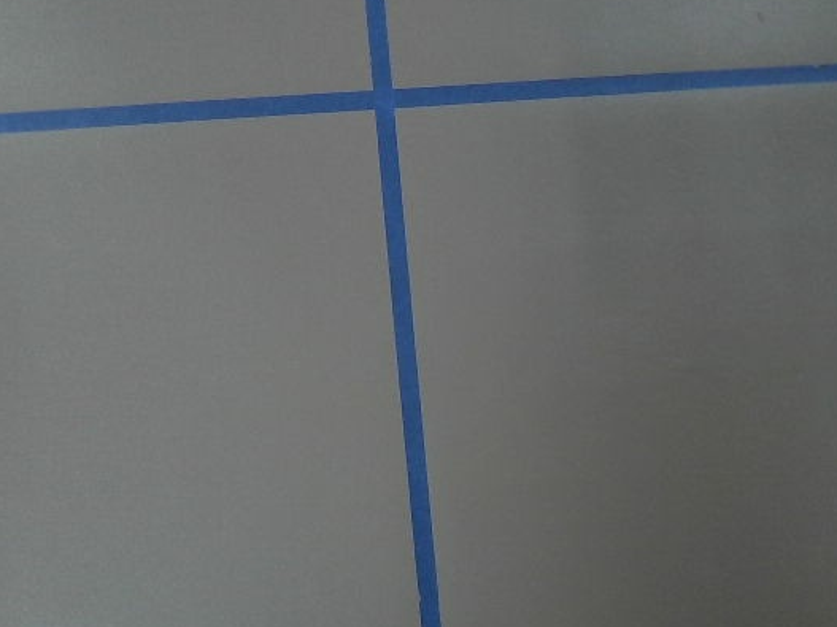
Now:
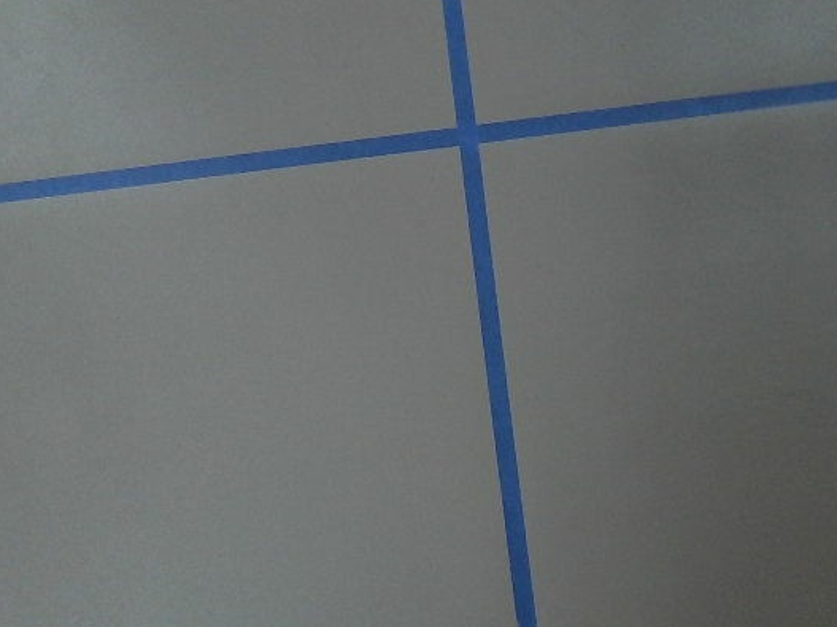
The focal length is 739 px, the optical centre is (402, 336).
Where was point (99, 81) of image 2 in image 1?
out of view
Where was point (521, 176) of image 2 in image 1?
[437, 145]
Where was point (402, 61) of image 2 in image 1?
[318, 18]
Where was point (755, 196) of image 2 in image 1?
[662, 176]
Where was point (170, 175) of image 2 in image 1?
[64, 122]
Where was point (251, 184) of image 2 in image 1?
[153, 137]
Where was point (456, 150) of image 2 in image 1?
[371, 113]
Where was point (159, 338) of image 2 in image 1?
[47, 297]
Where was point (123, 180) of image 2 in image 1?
[11, 125]
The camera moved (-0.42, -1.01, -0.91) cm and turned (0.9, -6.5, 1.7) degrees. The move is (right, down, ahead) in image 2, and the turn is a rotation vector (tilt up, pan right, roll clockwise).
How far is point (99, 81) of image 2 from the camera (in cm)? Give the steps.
Match in image 1: out of view, so can't triangulate
Depth ≈ 39.8 cm
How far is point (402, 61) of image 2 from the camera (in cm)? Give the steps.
Match in image 1: (318, 18)
Lens distortion: small
Corrected for the turn = (318, 18) rotated by (-0.9, 6.5, -1.7) degrees = (393, 35)
Parallax in y = 35 - 61 = -26 px
Pixels from centre = 35 - 336 = -301 px
Depth = (focal length * move down - pixels from centre * move ahead) / parallax = (739 * (-1.01) - (-301) * (-0.91)) / (-26) = (-746.39 - 273.91) / (-26) = -1020.3 / (-26) = 39.2 cm
